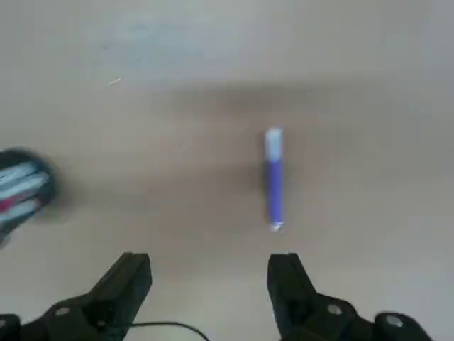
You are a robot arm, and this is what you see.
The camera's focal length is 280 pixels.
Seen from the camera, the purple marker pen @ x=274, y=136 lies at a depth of 328 mm.
